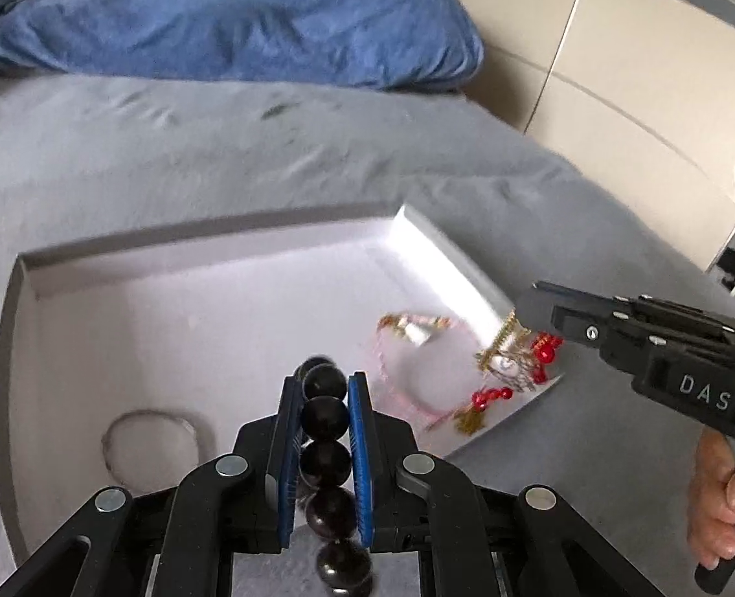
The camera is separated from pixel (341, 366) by 22.9 centimeters.
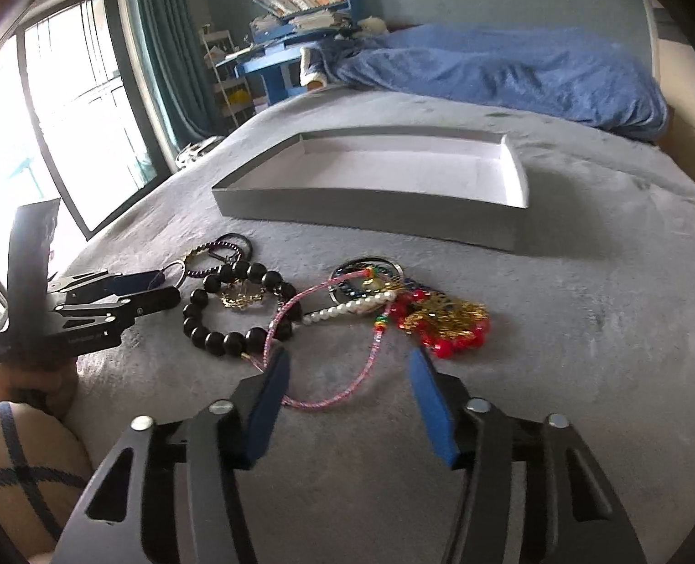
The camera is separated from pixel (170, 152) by 159.6 centimeters.
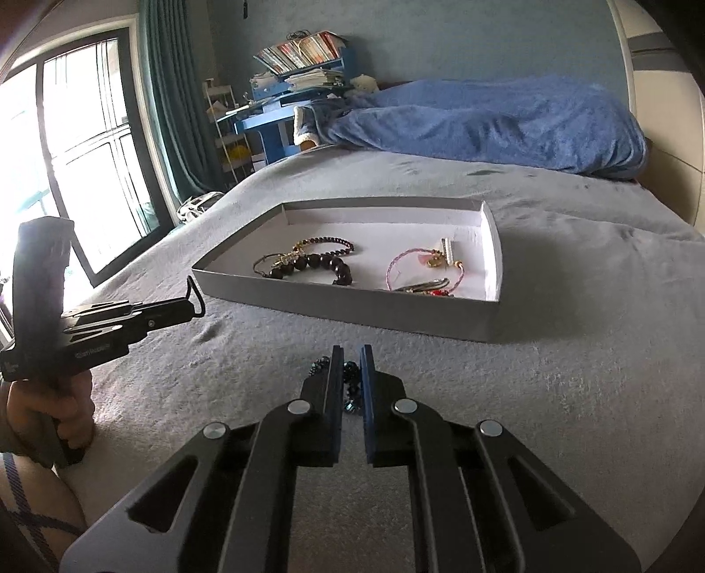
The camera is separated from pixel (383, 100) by 105.4 centimeters.
